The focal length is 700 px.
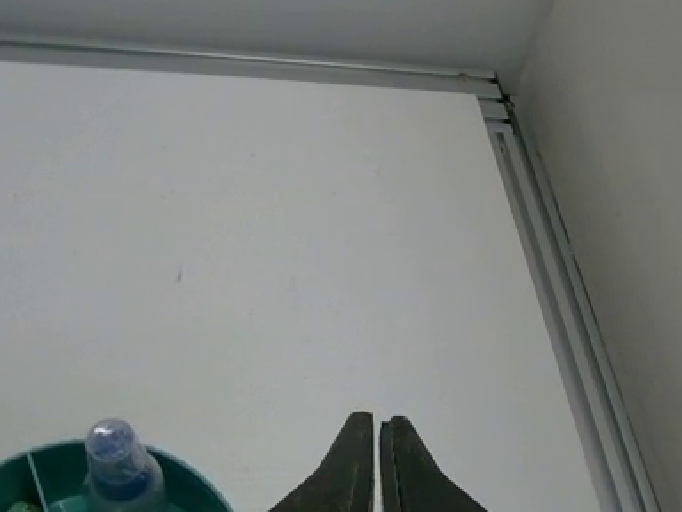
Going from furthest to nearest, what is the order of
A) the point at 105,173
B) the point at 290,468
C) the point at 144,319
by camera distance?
the point at 105,173, the point at 144,319, the point at 290,468

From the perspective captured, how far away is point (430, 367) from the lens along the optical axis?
0.491 metres

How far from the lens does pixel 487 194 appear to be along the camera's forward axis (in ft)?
1.990

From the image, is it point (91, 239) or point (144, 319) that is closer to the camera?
point (144, 319)

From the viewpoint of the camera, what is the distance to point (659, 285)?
50.3 centimetres

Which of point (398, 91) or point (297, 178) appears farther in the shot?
point (398, 91)

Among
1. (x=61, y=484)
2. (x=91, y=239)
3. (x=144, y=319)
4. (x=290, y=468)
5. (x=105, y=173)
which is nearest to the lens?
(x=61, y=484)

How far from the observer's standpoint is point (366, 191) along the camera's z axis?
1.916 ft

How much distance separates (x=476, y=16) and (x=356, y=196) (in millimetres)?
249

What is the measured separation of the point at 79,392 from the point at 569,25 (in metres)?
0.517

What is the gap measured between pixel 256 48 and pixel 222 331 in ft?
1.073

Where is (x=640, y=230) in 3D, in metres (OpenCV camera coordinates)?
(0.232, -0.020, 0.531)

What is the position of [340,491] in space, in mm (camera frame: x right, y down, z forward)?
(0, 33, 97)

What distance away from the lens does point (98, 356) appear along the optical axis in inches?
17.97

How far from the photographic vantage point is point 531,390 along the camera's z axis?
19.38 inches

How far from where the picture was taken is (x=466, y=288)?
1.770 feet

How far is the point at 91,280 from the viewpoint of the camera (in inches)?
19.31

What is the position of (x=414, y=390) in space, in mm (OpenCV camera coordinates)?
(51, 93, 478)

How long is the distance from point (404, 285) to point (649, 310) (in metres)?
0.187

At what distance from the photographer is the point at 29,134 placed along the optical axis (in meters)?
0.561

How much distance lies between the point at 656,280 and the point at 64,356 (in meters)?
0.418

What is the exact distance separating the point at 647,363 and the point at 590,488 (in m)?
0.117

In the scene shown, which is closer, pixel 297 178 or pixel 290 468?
pixel 290 468
